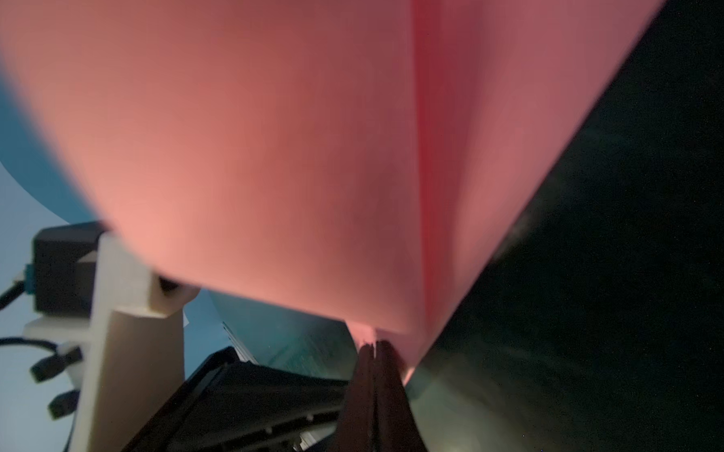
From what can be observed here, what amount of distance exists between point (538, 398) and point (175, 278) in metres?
0.118

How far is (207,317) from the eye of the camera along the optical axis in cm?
71.6

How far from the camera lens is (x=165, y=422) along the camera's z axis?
10.5 centimetres

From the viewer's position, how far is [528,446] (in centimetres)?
7.4

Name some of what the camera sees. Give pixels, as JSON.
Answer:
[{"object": "paper", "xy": [252, 146]}]

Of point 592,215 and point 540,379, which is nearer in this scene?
point 592,215

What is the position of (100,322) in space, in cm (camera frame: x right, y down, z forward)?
(-8.4, 2.9, 9.3)

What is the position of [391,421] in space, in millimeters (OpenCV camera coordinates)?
(7, 42, 66)

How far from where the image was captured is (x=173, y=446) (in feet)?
0.318

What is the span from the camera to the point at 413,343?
0.090 metres

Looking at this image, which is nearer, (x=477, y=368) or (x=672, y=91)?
(x=672, y=91)

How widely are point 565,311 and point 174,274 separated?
114 mm

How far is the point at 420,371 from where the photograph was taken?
0.098 meters

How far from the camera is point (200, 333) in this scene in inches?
27.91

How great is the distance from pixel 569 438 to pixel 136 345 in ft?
0.443

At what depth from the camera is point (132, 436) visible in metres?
0.107

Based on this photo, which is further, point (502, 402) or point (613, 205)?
point (502, 402)

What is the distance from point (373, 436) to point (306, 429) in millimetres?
53
